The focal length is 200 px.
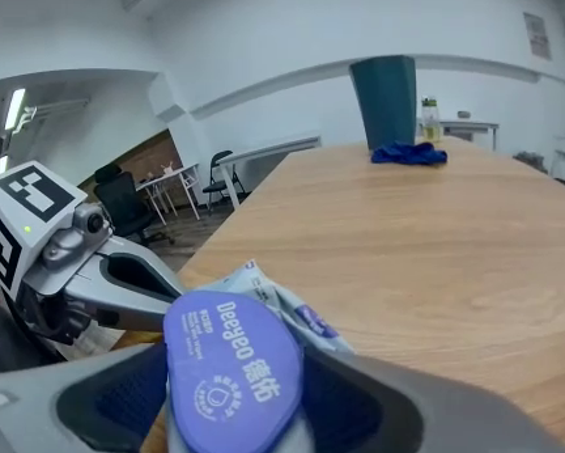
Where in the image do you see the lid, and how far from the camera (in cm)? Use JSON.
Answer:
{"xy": [234, 379], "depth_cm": 7.5}

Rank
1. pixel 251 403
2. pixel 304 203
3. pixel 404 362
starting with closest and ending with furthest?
1. pixel 251 403
2. pixel 404 362
3. pixel 304 203

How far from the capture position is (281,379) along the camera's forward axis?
8.1cm

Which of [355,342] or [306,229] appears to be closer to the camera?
[355,342]

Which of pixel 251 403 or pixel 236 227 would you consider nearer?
pixel 251 403

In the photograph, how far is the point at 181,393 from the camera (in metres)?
0.065

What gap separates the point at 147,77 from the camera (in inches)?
73.20

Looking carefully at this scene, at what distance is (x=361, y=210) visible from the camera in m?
0.295

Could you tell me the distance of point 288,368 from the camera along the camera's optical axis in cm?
8.6

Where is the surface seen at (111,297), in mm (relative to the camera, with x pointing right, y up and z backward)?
(-120, -50, -101)

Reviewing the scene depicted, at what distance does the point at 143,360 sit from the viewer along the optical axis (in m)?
0.055

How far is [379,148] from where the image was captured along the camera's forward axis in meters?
0.513

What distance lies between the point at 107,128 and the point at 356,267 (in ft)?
13.343

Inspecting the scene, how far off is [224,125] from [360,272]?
2738mm

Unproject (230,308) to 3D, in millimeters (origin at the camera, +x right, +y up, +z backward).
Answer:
(-29, -48, -107)

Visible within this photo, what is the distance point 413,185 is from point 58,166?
6184 millimetres

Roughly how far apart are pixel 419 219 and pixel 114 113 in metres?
3.906

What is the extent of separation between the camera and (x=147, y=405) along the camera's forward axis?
0.165 ft
